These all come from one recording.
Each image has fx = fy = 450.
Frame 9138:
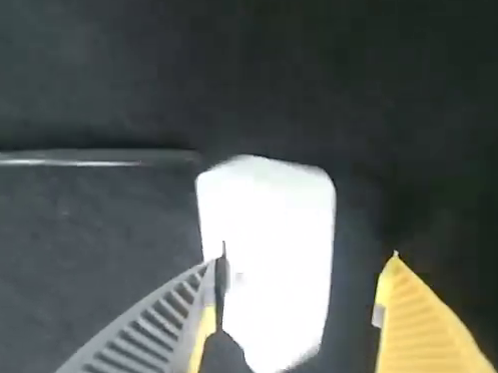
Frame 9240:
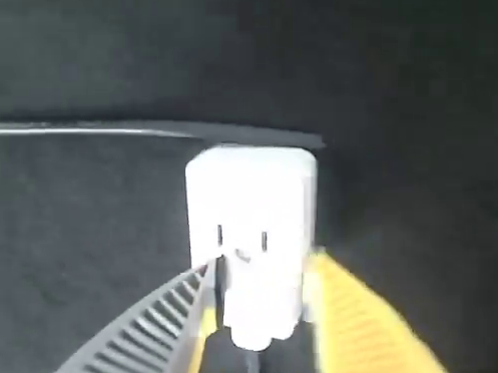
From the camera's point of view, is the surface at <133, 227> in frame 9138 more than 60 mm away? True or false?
true
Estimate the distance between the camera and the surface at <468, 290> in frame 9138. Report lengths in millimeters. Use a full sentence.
The estimated depth of the surface at <468, 290> in frame 9138 from the camera is 145 mm.
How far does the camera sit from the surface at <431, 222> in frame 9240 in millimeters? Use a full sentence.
In camera coordinates, the surface at <431, 222> in frame 9240 has a depth of 128 mm.
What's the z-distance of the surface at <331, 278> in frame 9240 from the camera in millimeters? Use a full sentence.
Relative to the camera, the surface at <331, 278> in frame 9240 sits at a depth of 112 mm.
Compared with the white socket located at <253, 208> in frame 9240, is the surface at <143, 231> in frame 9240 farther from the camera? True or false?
true
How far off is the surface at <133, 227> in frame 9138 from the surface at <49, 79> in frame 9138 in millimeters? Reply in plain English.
Straight-line distance, the surface at <49, 79> in frame 9138 to the surface at <133, 227> in frame 9138: 46 mm.
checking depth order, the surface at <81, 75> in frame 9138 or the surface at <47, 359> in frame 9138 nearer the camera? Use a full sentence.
Measured from the camera, the closer of the surface at <81, 75> in frame 9138 and the surface at <47, 359> in frame 9138 is the surface at <81, 75> in frame 9138.
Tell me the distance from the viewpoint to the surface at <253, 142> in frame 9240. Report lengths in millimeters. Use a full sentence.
The depth of the surface at <253, 142> in frame 9240 is 123 mm.
